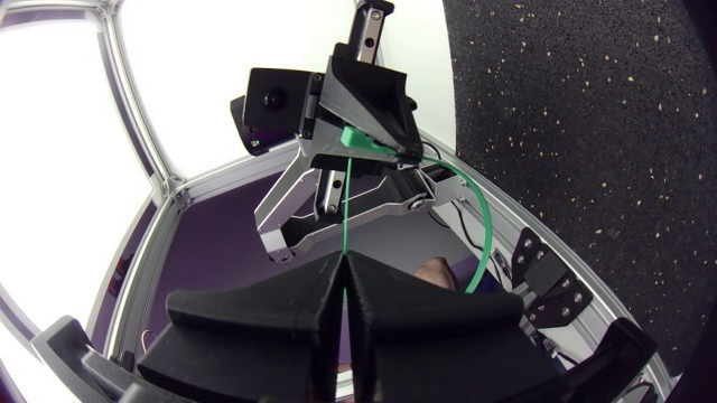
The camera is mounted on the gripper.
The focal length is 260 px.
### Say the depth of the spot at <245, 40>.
59.4 centimetres.

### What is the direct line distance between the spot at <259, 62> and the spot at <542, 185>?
73.3 centimetres.

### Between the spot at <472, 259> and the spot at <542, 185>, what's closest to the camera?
The spot at <542, 185>.

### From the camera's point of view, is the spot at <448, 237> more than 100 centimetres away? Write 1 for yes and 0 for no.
1

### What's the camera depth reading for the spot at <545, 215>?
28.5 centimetres.

